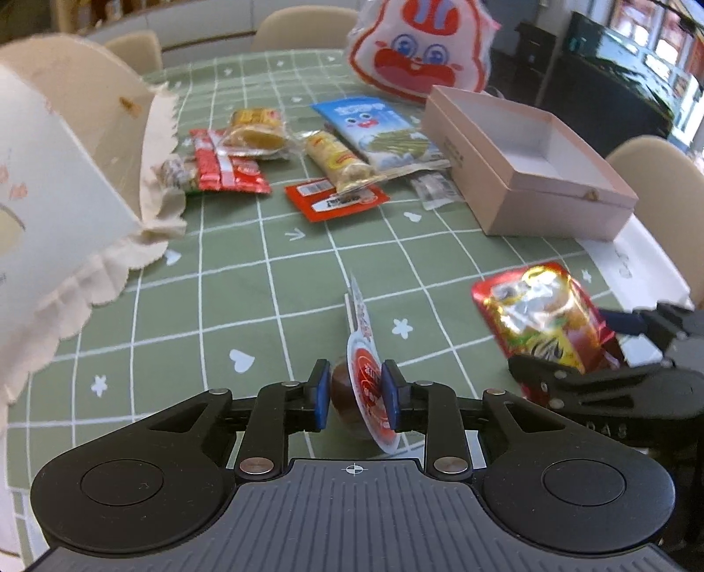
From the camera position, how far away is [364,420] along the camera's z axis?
0.370 feet

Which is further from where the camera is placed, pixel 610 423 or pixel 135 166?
pixel 135 166

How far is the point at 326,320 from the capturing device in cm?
20.6

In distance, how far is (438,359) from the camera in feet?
0.646

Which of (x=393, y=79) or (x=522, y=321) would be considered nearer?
(x=522, y=321)

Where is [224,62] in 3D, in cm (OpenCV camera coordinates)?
(-24.7, -43.7, 48.2)

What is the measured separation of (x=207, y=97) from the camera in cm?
42.7

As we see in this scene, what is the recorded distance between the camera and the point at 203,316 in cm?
19.8

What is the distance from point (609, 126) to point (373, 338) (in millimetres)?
2201

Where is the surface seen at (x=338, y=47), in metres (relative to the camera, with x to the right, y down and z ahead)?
(-0.047, -0.755, 0.819)

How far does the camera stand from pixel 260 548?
0.124 ft

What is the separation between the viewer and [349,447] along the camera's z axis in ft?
0.523

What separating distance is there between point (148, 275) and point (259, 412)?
189 mm

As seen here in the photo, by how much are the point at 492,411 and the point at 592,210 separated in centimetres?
29.0

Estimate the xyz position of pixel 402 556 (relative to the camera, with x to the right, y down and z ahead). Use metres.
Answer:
(0.007, 0.040, 0.037)

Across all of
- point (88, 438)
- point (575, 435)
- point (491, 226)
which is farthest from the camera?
point (491, 226)

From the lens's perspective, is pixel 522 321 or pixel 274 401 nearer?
pixel 274 401

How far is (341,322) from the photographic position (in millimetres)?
206

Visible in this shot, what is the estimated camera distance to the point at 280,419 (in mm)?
78

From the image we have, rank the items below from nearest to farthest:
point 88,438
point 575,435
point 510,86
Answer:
point 575,435 → point 88,438 → point 510,86

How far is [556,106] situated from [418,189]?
2.296 meters

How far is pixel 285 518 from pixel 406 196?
11.24 inches

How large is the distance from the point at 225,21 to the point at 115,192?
1210 millimetres
